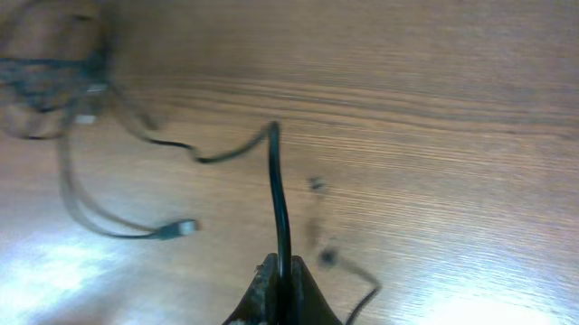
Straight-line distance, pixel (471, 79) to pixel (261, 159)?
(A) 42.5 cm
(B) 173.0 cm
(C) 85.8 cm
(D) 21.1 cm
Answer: D
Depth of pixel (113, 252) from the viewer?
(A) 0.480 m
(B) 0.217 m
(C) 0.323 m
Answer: C
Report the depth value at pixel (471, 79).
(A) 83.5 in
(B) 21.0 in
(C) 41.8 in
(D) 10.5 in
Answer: D
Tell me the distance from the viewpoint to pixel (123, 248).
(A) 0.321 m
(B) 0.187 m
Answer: A
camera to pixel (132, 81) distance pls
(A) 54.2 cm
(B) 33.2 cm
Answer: B
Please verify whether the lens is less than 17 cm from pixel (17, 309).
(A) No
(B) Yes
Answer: A
